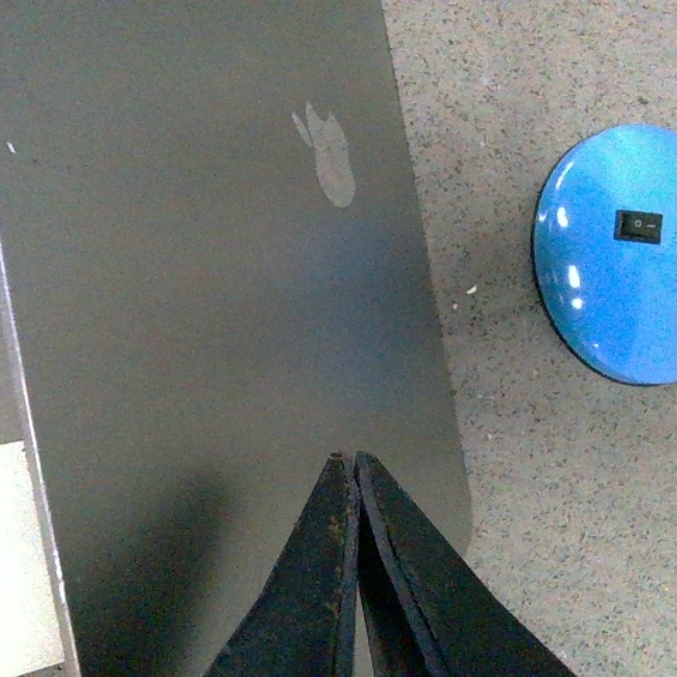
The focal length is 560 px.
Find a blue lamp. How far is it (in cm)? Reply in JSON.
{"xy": [636, 236], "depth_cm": 26.5}
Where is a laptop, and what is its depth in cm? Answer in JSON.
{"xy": [157, 260], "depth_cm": 10.6}
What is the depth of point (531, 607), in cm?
27.2
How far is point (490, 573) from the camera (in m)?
0.27
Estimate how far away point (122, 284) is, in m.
0.10
